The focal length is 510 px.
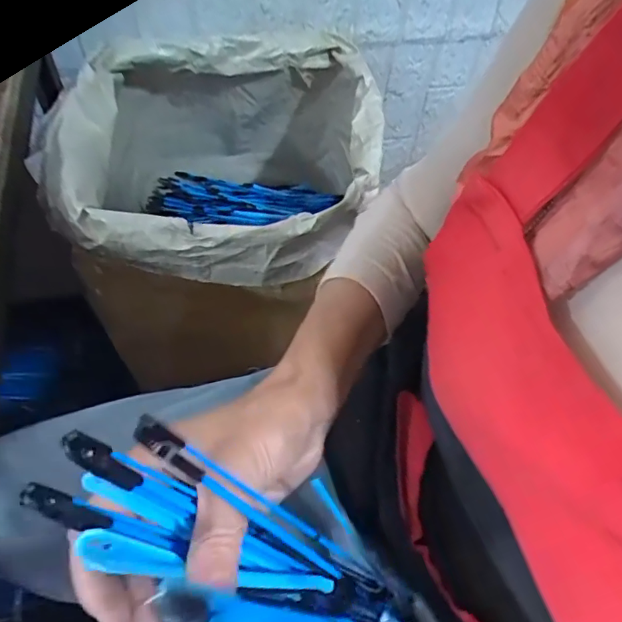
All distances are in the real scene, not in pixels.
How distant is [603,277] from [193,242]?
0.334 m

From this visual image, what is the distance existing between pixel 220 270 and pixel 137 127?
336 mm

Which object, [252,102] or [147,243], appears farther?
[252,102]

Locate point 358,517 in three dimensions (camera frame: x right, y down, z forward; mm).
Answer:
(36, 156, 385)

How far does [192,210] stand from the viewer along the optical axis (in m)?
0.752

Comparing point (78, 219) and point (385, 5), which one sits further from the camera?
point (385, 5)

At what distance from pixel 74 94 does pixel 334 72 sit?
0.332 m

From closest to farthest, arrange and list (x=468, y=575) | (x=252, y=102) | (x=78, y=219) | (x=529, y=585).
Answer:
1. (x=529, y=585)
2. (x=468, y=575)
3. (x=78, y=219)
4. (x=252, y=102)

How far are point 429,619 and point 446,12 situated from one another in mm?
779

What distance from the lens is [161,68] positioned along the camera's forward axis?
0.590 meters

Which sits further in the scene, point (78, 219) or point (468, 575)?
point (78, 219)

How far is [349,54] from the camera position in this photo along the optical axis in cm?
65.8

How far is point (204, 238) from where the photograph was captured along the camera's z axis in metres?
0.445

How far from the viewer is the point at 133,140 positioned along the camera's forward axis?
71.7 centimetres

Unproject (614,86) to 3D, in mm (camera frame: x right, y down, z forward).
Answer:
(104, -77, 175)

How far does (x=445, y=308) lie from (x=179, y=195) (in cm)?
59.7

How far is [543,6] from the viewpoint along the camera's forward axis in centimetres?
71.9

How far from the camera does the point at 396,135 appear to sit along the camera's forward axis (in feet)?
2.926

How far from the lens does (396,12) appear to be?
0.740 meters

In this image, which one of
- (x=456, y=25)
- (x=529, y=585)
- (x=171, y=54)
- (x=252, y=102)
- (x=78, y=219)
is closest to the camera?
(x=529, y=585)

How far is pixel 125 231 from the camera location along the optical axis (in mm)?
445

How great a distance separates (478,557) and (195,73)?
22.75 inches

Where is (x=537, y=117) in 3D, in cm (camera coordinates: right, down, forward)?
(8.4, -7.2, 19.0)
